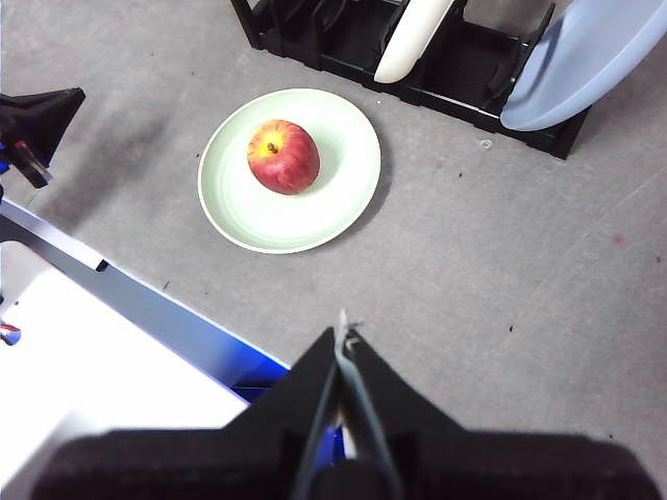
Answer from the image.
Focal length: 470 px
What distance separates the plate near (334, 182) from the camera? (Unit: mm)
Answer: 511 millimetres
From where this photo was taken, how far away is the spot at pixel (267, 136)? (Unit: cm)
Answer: 46.5 centimetres
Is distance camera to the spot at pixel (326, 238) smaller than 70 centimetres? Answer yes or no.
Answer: Yes
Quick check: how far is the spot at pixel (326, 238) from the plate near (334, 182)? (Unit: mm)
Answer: 75 millimetres
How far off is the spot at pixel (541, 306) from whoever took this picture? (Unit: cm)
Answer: 43.1 centimetres
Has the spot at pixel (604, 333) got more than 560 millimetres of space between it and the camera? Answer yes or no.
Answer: No
